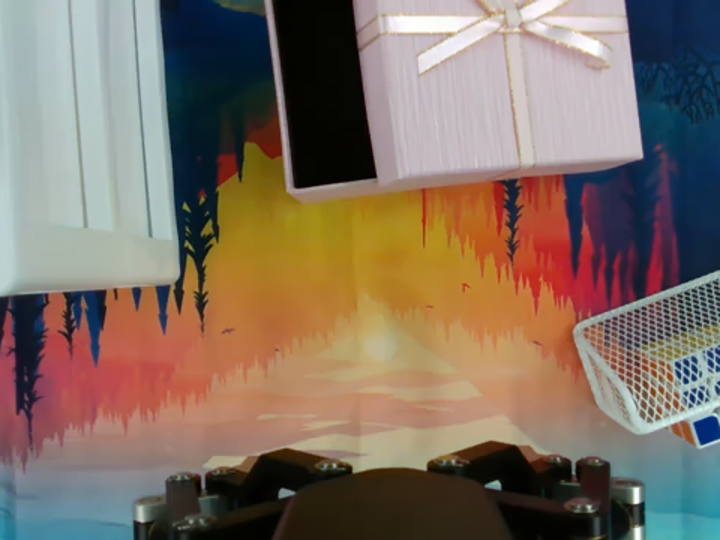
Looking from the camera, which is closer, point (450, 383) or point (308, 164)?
point (308, 164)

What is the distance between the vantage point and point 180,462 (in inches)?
17.66

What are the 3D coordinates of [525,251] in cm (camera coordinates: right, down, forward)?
(10.9, -1.2, 43.9)

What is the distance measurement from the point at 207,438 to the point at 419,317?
159mm

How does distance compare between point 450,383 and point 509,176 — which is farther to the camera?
point 450,383

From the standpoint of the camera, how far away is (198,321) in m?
0.448

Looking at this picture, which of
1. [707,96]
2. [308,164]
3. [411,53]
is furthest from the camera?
[707,96]

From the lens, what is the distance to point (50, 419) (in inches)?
17.80

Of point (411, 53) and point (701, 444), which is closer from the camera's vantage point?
point (411, 53)

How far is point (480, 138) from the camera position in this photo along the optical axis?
1.165ft

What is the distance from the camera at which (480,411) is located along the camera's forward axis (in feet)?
1.447

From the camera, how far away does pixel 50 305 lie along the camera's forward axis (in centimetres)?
45.2

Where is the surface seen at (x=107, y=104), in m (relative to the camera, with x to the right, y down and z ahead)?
(-0.140, -0.092, 0.387)

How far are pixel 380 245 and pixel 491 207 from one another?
0.077 m

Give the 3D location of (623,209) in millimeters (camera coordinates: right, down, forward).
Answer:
(172, -40, 436)

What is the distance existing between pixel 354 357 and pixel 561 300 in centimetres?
14.1

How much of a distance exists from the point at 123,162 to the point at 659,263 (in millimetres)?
342

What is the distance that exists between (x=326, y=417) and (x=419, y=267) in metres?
0.116

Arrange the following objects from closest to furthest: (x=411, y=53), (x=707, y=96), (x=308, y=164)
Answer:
(x=411, y=53), (x=308, y=164), (x=707, y=96)

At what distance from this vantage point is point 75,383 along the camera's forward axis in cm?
45.1

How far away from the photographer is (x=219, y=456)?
0.448 metres

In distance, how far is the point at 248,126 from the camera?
1.462ft

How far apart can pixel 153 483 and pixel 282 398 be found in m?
0.101
